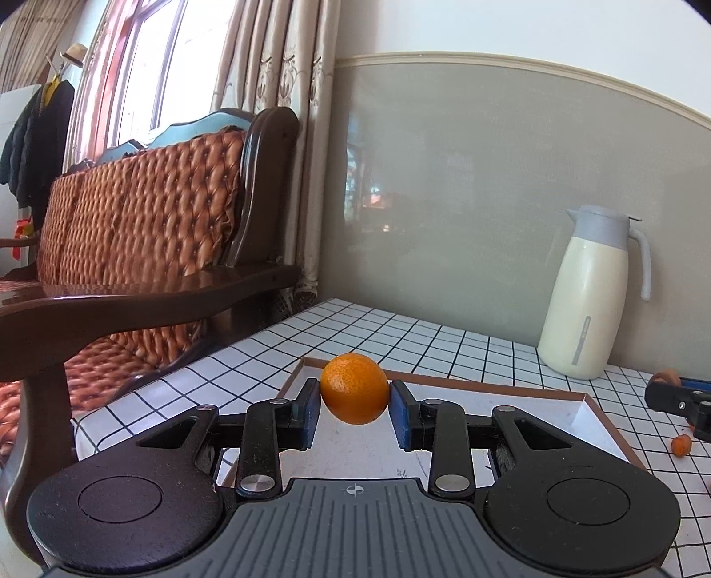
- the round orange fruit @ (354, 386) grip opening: 3 centimetres
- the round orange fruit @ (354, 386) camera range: 13 centimetres
